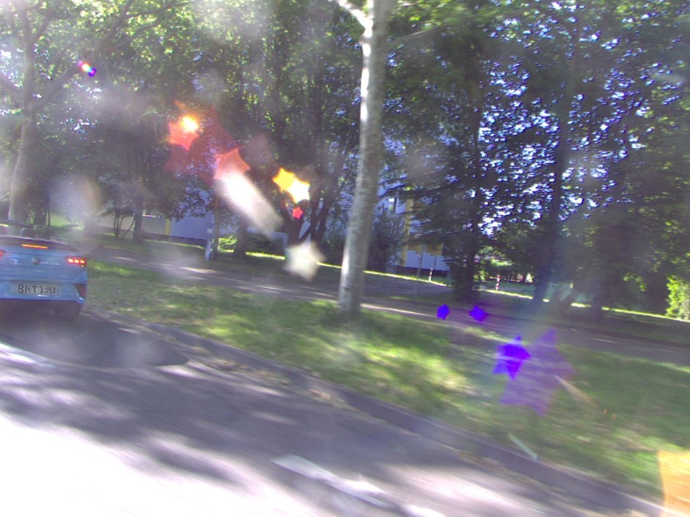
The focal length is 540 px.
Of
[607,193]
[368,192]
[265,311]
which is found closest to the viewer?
[368,192]

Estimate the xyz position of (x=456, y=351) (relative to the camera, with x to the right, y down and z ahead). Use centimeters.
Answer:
(189, 150, 901)

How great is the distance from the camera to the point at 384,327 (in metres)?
10.1

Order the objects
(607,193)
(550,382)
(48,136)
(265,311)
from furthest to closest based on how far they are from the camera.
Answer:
(48,136)
(607,193)
(265,311)
(550,382)

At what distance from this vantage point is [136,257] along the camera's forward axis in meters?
22.7

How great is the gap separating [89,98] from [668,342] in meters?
24.4

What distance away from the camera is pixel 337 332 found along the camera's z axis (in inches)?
375

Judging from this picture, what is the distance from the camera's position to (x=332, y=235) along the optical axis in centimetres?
3750

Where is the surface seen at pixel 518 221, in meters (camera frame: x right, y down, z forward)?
(5.31, -1.09, 16.31)

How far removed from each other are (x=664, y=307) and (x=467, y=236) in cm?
1911

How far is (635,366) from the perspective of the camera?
900cm

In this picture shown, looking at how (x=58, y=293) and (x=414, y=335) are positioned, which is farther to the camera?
(x=414, y=335)

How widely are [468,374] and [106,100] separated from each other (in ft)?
81.8

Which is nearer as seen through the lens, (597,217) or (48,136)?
(597,217)

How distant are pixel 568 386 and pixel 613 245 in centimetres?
870

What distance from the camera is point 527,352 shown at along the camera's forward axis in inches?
368

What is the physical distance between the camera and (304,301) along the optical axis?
13.1 meters

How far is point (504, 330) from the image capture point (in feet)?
42.2

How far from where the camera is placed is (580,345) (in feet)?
39.1

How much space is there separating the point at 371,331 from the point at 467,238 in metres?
8.35

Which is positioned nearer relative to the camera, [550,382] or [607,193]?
[550,382]

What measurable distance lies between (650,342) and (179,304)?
37.9ft

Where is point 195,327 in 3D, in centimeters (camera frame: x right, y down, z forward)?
(-246, 109, 901)
